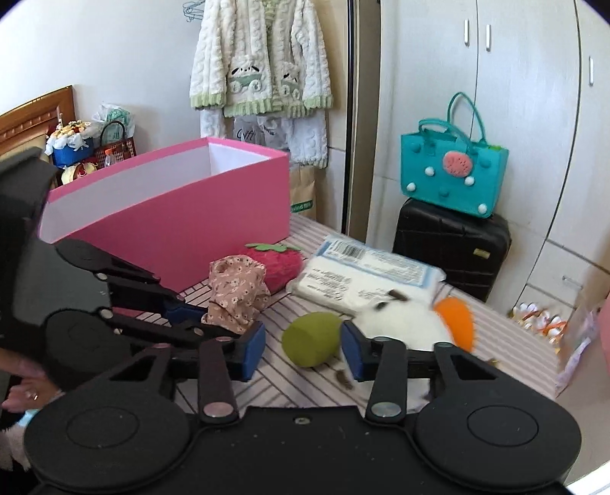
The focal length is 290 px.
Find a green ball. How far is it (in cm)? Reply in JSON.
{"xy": [310, 341], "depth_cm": 19.3}
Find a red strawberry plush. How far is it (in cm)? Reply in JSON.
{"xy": [282, 262], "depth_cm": 26.2}
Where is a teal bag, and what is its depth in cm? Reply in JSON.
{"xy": [454, 172], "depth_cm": 63.9}
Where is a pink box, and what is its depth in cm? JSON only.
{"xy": [176, 208], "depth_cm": 22.9}
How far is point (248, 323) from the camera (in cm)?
19.9
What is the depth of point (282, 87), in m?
0.912
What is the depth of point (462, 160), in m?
0.607
